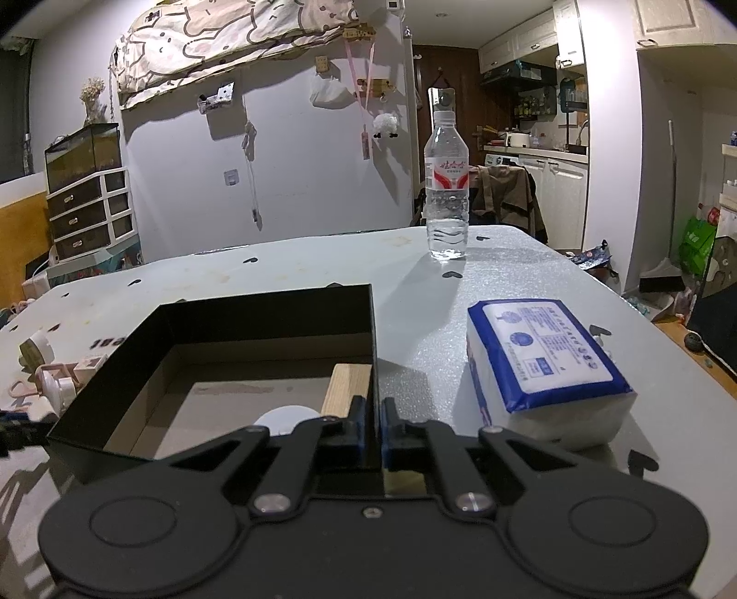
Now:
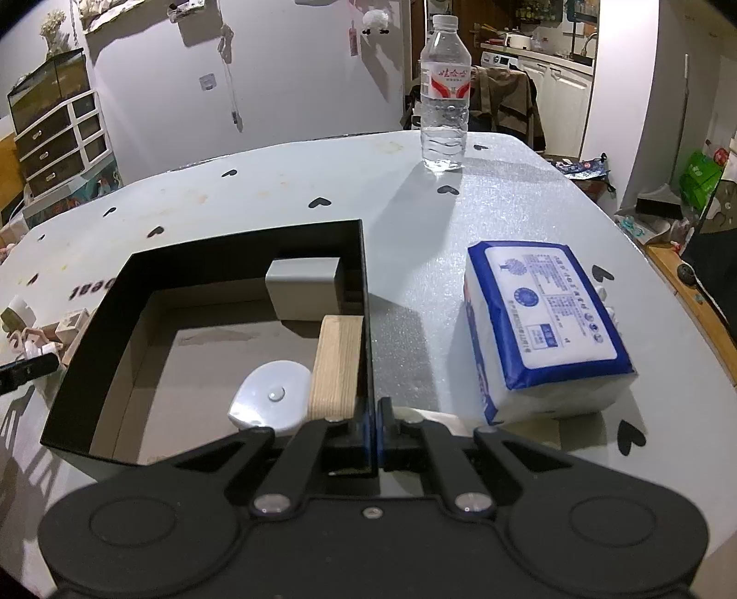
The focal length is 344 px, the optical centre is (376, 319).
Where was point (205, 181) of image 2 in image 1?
[227, 265]
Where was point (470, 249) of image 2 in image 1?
[470, 309]
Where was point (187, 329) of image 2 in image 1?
[204, 381]
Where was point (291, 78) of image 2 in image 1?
[308, 179]
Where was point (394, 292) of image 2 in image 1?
[401, 357]
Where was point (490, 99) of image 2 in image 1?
[493, 197]
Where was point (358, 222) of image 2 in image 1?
[368, 287]
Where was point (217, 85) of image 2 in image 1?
[240, 181]
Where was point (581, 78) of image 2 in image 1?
[577, 168]
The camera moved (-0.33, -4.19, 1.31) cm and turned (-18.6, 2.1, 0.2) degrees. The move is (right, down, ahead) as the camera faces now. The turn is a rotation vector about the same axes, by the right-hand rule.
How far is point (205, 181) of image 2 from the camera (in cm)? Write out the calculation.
In image 1: (227, 265)
Lens distortion: too large to triangulate
Depth ≈ 48.2 cm
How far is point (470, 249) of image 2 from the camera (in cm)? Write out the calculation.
In image 1: (470, 309)
Lens distortion: small
Without the rotation = (470, 309) rotated by (18.6, -2.1, -0.2) degrees = (462, 192)
Disparity in y = 192 − 249 = -57 px
Pixels from centre = 192 − 319 = -127 px
Depth = (focal length × move down − pixels from centre × move ahead) ÷ disparity = (344 × (-4.19) − (-127) × 1.31) ÷ (-57) = (-1441.36 − (-166.37)) ÷ (-57) = -1274.99 ÷ (-57) = 22.4 cm
